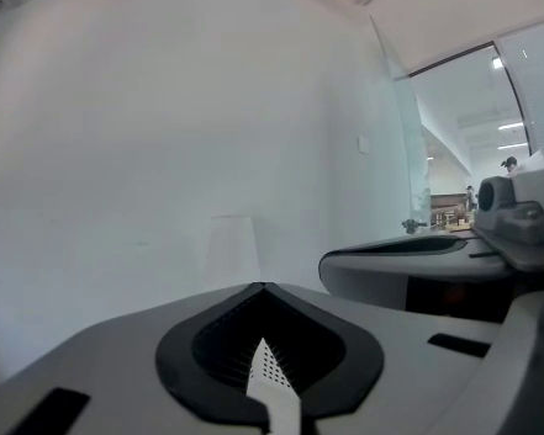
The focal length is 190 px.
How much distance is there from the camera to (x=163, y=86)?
1.510ft

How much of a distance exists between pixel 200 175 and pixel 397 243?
56.0 cm

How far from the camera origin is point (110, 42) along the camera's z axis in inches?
13.13

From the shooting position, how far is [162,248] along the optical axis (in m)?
0.514

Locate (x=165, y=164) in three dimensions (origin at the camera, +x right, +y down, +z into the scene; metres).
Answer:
(-0.323, -0.156, 0.499)

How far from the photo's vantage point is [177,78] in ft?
1.561

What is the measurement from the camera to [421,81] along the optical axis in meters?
1.310

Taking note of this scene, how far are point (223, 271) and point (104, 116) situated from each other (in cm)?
58.8

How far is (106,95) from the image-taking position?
1.235 feet

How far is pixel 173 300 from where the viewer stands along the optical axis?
53.4 centimetres

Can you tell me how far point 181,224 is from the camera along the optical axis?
53.9cm

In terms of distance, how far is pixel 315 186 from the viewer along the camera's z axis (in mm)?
787

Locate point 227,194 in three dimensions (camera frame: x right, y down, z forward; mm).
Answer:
(-147, -76, 602)

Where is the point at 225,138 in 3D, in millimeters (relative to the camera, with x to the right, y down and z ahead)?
(-159, -267, 582)

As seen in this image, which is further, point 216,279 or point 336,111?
point 336,111

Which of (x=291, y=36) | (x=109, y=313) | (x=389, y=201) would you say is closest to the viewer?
(x=109, y=313)

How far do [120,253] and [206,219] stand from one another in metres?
0.284

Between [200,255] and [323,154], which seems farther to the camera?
[323,154]

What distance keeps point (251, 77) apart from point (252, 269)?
70.2 cm

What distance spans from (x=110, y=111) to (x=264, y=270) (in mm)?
752

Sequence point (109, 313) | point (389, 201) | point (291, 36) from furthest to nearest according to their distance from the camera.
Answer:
point (389, 201) > point (291, 36) > point (109, 313)

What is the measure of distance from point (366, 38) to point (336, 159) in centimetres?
131.3

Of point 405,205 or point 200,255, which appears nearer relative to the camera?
point 200,255
